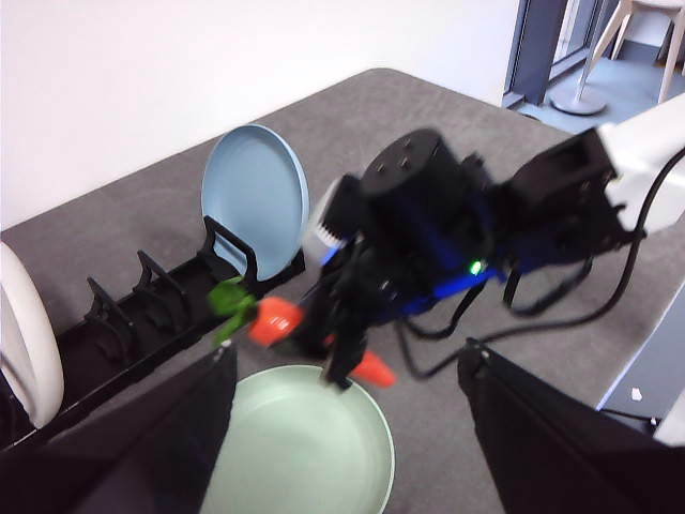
which direction should the robot hand go, and how much, to face the green plate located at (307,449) straight on Relative to where the gripper currently aims, the green plate lies 0.043 metres to the left and 0.279 metres down.
0.4 metres forward along the gripper axis — would that still leave it short of the green plate? No.
